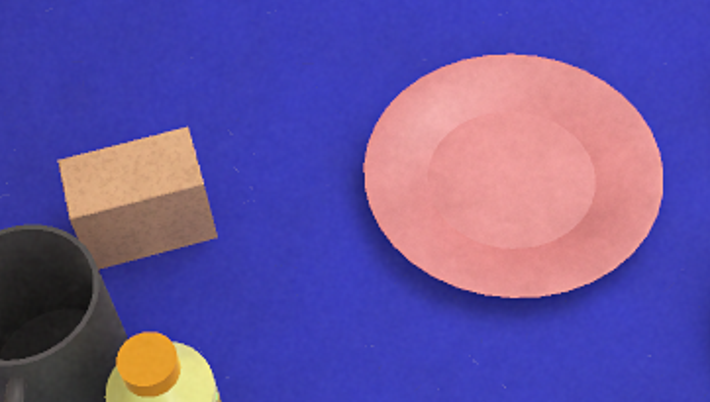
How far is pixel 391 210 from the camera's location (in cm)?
78.0

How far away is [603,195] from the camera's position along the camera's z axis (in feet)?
2.581

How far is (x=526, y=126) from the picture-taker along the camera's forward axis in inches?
32.37

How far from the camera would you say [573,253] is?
75.9 cm

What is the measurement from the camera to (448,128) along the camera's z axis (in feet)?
2.700

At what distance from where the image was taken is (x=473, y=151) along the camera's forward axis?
0.813 m
